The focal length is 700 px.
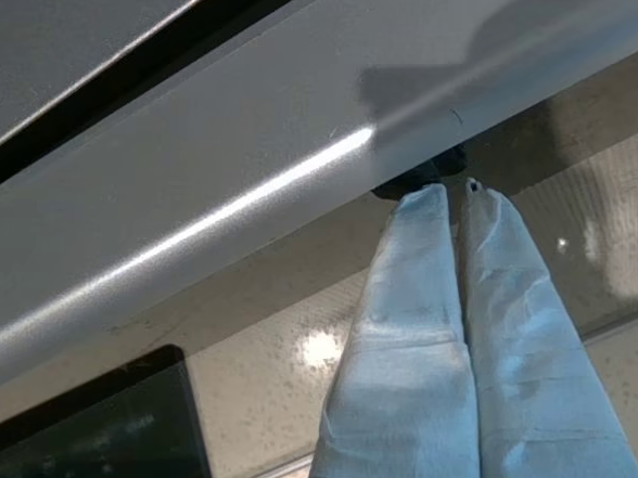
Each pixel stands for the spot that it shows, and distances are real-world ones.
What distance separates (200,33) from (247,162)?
0.081ft

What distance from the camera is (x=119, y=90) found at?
0.115 meters

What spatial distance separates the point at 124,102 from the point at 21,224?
27 mm

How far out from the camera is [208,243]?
10.6cm

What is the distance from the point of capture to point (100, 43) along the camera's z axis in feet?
0.378

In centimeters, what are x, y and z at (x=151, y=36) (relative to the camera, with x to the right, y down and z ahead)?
(-2.6, -3.2, 11.3)

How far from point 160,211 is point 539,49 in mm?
59

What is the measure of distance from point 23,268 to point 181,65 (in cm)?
4.2

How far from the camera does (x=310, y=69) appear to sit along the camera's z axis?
0.098 m

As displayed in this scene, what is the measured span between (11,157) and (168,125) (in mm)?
35

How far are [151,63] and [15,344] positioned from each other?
0.167 feet

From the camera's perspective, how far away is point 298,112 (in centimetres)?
9.9

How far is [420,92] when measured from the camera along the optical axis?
0.303 ft

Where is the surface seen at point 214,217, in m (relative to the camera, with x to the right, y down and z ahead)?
(-0.015, -0.003, 0.104)

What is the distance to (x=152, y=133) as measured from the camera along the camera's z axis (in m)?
0.108

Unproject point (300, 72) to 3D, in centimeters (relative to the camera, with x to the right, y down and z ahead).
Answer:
(-0.2, -2.3, 9.9)

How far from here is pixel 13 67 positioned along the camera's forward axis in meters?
0.124

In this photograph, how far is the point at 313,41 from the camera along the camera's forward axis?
0.322 ft
